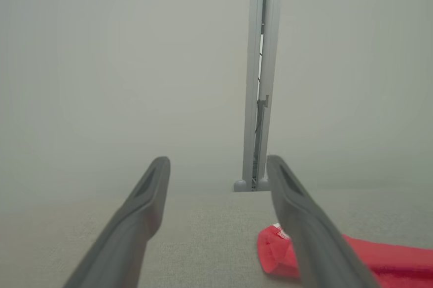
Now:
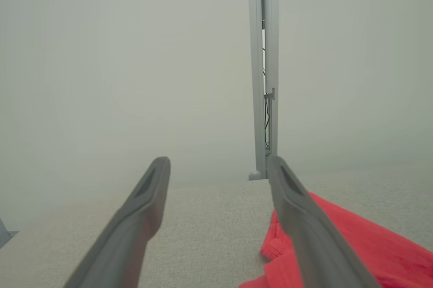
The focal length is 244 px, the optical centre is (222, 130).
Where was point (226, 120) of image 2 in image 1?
[214, 124]
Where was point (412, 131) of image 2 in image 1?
[401, 151]
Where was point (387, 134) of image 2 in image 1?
[377, 152]
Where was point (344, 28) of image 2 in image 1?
[344, 40]
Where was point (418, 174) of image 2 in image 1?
[412, 198]
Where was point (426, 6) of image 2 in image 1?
[427, 27]
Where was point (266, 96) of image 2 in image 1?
[258, 102]
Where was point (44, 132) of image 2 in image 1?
[14, 121]
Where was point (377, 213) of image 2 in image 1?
[375, 241]
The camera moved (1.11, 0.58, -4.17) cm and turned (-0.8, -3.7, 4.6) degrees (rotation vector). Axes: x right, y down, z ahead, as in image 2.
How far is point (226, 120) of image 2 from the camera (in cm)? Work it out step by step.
Match in image 1: (214, 124)
Lens distortion: small
Without the rotation = (214, 124) rotated by (0.8, 3.7, -4.6) degrees = (229, 121)
Disparity in x = 229 − 226 = 3 px, too small to triangulate
Estimated depth ≈ 73.3 cm
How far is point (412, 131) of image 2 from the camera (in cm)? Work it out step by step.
Match in image 1: (401, 151)
Lens distortion: small
Without the rotation = (401, 151) rotated by (0.8, 3.7, -4.6) degrees = (427, 133)
Disparity in x = 427 − 412 = 15 px
Pixels from centre = 427 − 222 = 205 px
Depth = (focal length × move right − pixels from centre × move ahead) / disparity = (244 × 1.11 − 205 × (-4.17)) / 15 = (270.84 − (-854.85)) / 15 = 1125.69 / 15 = 75.0 cm
